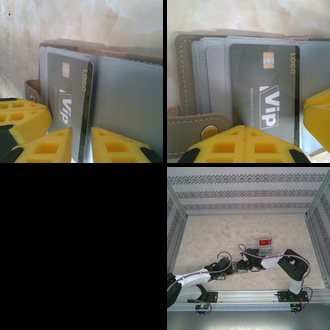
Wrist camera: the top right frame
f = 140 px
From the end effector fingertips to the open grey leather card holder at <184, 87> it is 5 centimetres.
